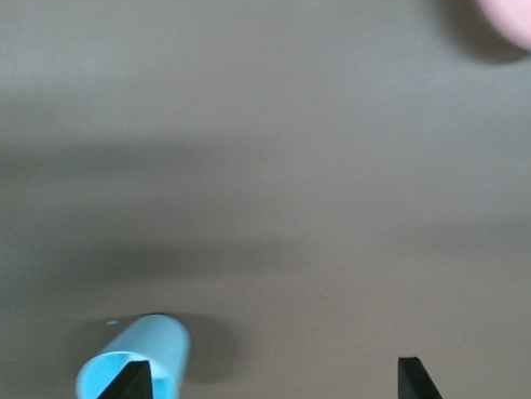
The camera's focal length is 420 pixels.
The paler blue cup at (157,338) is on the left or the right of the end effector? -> Left
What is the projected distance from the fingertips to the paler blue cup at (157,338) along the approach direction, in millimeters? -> 183mm
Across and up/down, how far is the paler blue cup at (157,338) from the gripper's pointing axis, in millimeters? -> Left 113mm, down 70mm
